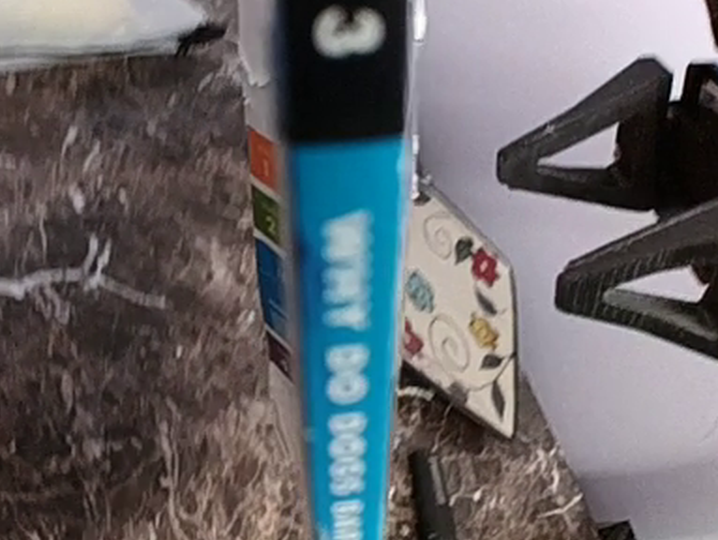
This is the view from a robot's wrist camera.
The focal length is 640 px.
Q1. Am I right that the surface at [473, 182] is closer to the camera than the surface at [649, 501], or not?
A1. Nope.

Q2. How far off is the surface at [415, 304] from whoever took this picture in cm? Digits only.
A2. 49.5

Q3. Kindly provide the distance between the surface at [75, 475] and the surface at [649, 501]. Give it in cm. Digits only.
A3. 56.5

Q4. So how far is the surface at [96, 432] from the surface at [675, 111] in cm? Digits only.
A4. 28.1

